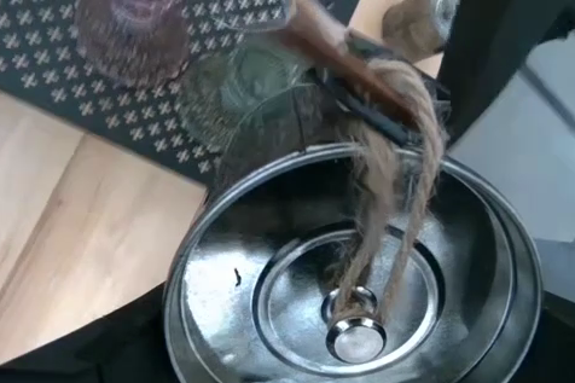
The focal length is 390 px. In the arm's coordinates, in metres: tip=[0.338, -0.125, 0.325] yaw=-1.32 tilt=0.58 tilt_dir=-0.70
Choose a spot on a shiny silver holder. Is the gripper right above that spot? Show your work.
Shiny silver holder: pixel (341, 301)
Where the gripper would land: (344, 289)
Error right in the picture ~ -0.014 m
Error up in the picture ~ 0.003 m
Picture right, in the arm's axes = (cos(yaw), sin(yaw)) = (cos(-1.32), sin(-1.32)) = (0.248, -0.969)
Picture up, in the arm's axes = (-sin(yaw), cos(yaw)) = (0.969, 0.248)
Move = error right * picture right + error up * picture up = -0.014 * (0.248, -0.969) + 0.003 * (0.969, 0.248) = (-0.001, 0.014) m
New position = tip + move = (0.338, -0.125) + (-0.001, 0.014) = (0.337, -0.111) m
Length of the move = sqrt((-0.001)**2 + 0.014**2) = 0.014 m
Lined up (within 0.02 m)? 0.014 < 0.02, so yes
